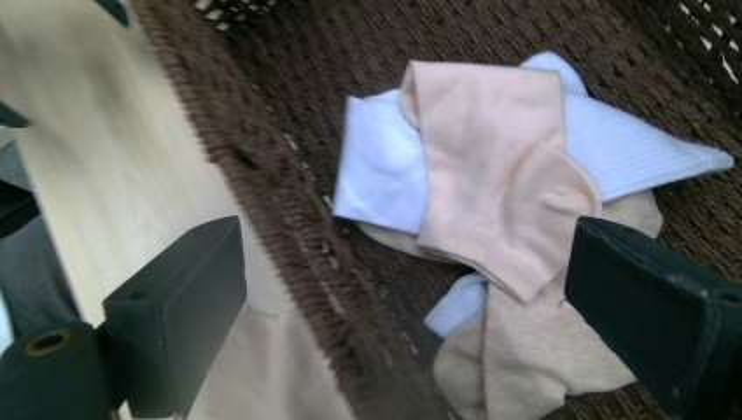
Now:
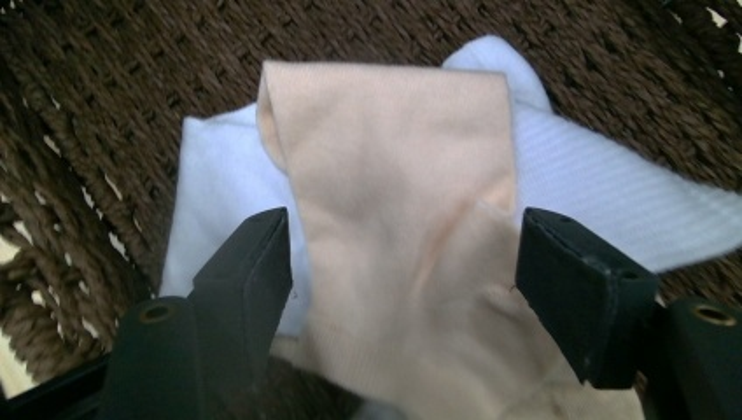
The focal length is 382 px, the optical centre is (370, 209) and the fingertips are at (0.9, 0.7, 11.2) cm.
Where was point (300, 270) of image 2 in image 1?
[422, 189]
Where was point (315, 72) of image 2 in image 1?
[443, 67]
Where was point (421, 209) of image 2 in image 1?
[505, 147]
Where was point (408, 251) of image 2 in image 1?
[496, 172]
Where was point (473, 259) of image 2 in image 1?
[537, 177]
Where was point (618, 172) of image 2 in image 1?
[630, 129]
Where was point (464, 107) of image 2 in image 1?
[532, 89]
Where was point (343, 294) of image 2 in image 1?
[451, 202]
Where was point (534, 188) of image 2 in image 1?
[576, 140]
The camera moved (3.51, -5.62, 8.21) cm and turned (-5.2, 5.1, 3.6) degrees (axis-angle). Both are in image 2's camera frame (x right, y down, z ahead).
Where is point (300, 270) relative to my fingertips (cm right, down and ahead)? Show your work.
Same point in image 1: (422, 189)
Lens distortion: small
With the camera's turn undone = (422, 189) rotated by (5.2, -5.1, -3.6) degrees = (386, 152)
Parallax in y = 152 - 270 = -118 px
Pixels from centre = 152 - 209 = -57 px
Depth = (focal length * move down - pixels from centre * move ahead) / parallax = (382 * (-5.62) - (-57) * 8.21) / (-118) = (-2146.84 - (-467.97)) / (-118) = -1678.87 / (-118) = 14.2 cm
Right of the camera = (x - centre x) * depth / focal length = (300 - 370) * 14.2 / 382 = -2.6 cm
Down from the camera = (y - centre y) * depth / focal length = (270 - 209) * 14.2 / 382 = 2.3 cm
Offset = (right, down, depth) - fingertips = (-2.6, 2.3, 14.2) - (0.9, 0.7, 11.2) = (-3.5, 1.6, 3.0) cm
Between the fingers? no
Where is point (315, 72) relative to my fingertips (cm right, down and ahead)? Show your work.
Same point in image 1: (443, 67)
Lens distortion: small
With the camera's turn undone = (443, 67) rotated by (5.2, -5.1, -3.6) degrees = (400, 25)
Parallax in x = 400 - 315 = 85 px
Pixels from centre = 400 - 370 = 30 px
Depth = (focal length * move right - pixels from centre * move ahead) / parallax = (382 * 3.51 - 30 * 8.21) / 85 = (1340.82 - 246.3) / 85 = 1094.52 / 85 = 12.9 cm
Right of the camera = (x - centre x) * depth / focal length = (315 - 370) * 12.9 / 382 = -1.9 cm
Down from the camera = (y - centre y) * depth / focal length = (72 - 209) * 12.9 / 382 = -4.6 cm
Offset = (right, down, depth) - fingertips = (-1.9, -4.6, 12.9) - (0.9, 0.7, 11.2) = (-2.8, -5.3, 1.7) cm
Between the fingers? no
